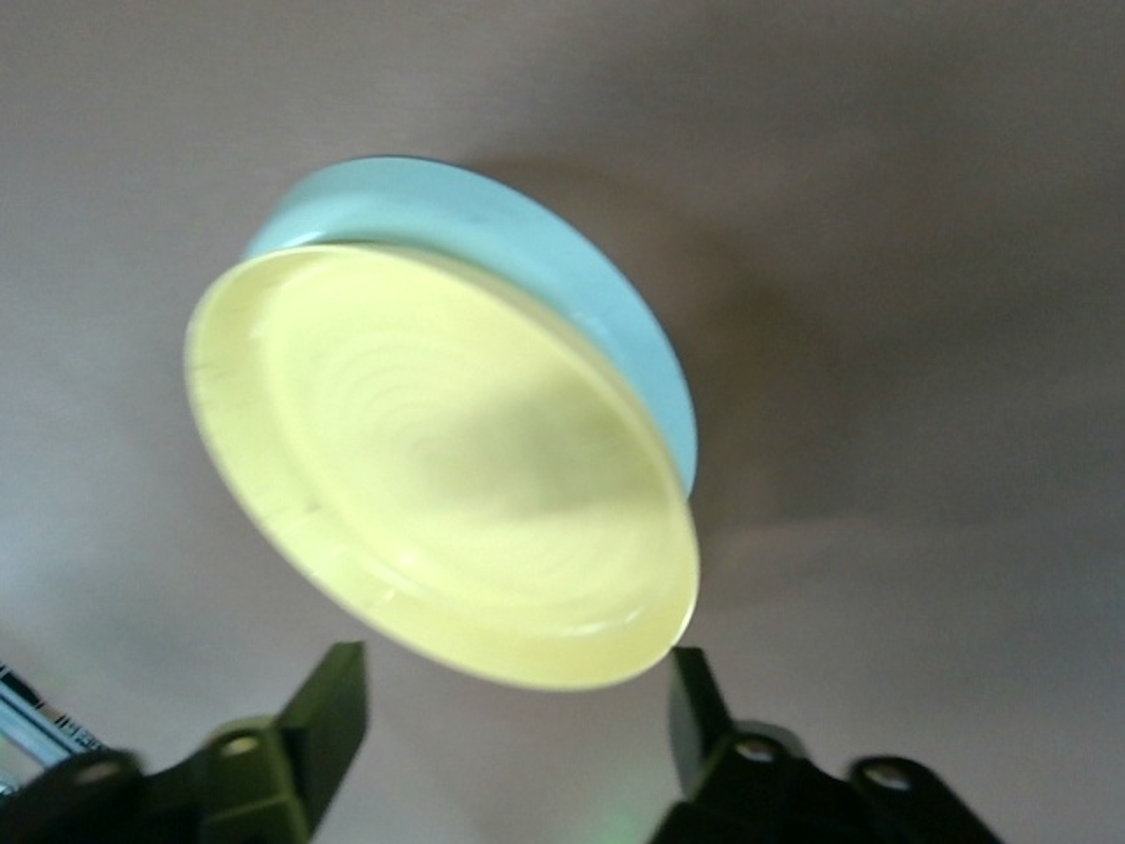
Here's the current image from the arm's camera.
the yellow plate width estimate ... 19.1 cm.
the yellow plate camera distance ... 24.3 cm.
